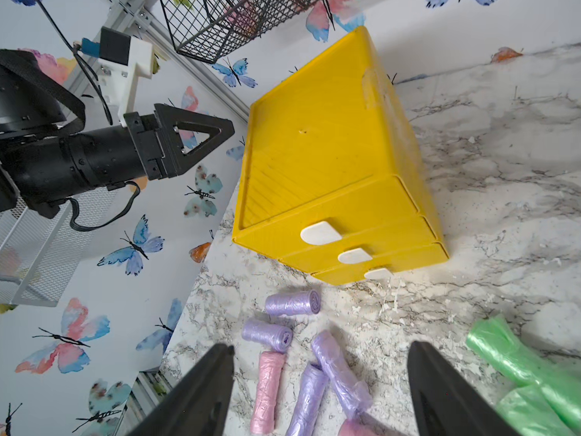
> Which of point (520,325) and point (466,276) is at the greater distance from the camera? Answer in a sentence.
Seen from the camera, of point (520,325) and point (466,276) the further one is point (466,276).
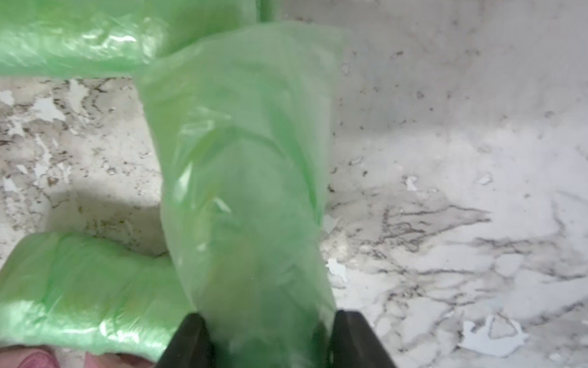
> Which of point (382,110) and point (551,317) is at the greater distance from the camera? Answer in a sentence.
Seen from the camera, of point (382,110) and point (551,317) the further one is point (551,317).
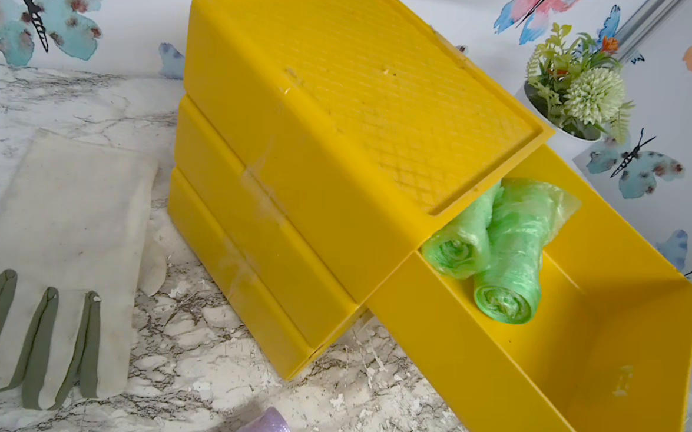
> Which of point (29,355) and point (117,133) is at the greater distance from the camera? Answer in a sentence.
Seen from the camera, of point (29,355) and point (117,133) the further one is point (117,133).
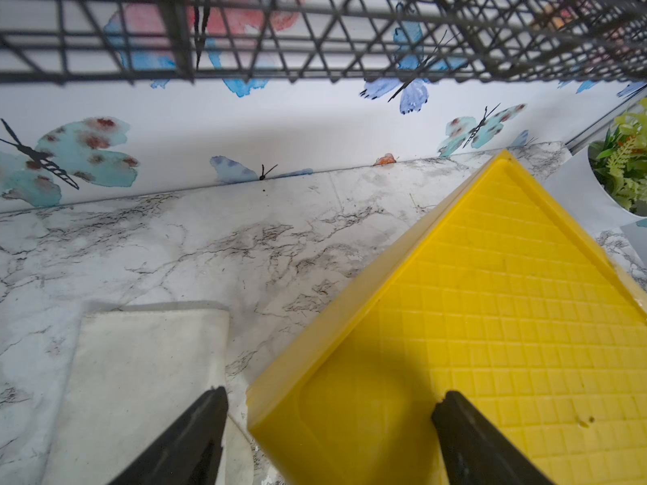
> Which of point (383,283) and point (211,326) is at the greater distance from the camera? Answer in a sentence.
Seen from the camera, of point (383,283) and point (211,326) the further one is point (211,326).
